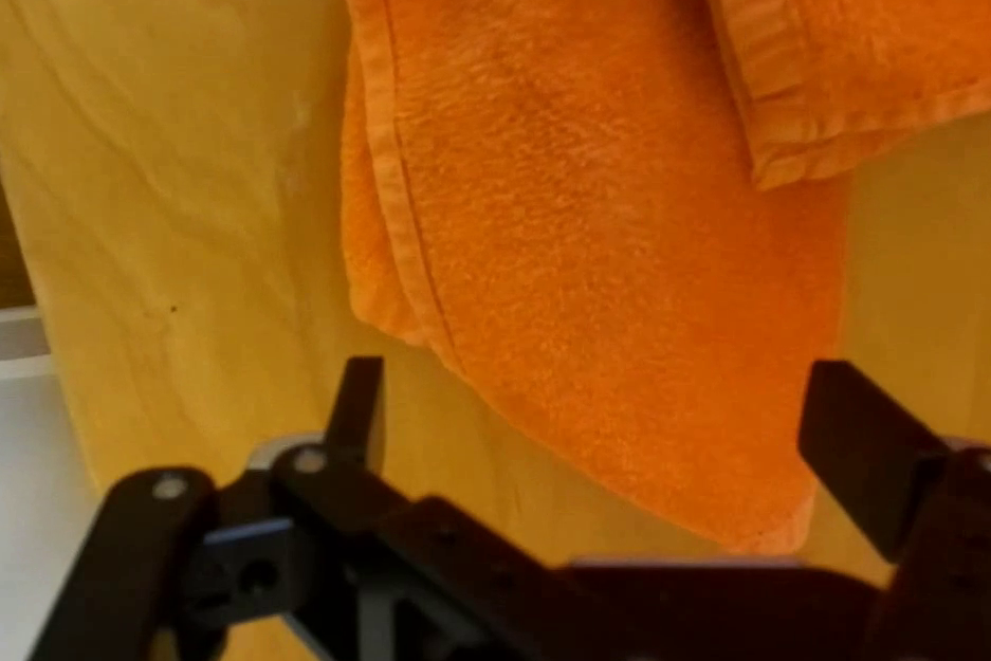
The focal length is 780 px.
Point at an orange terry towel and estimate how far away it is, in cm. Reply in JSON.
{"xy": [573, 252], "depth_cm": 18.5}
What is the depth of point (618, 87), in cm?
16.7
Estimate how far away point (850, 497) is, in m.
0.140
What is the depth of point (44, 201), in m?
0.196
